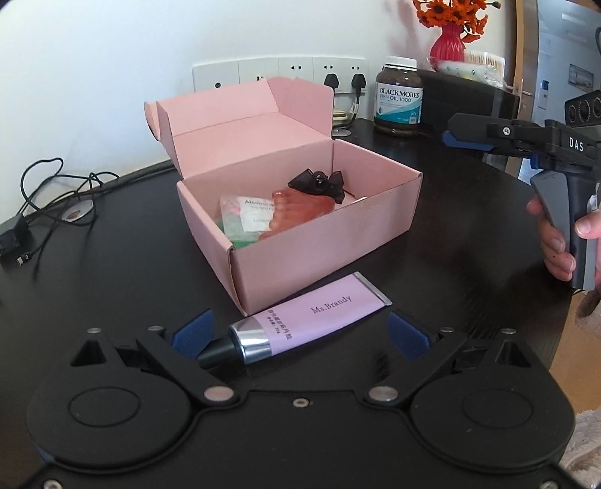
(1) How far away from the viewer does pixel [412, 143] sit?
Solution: Maybe 47.6 centimeters.
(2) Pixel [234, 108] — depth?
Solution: Its depth is about 32.0 centimeters.
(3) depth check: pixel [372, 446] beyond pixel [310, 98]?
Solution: no
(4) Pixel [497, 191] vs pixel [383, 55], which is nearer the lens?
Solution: Looks like pixel [497, 191].
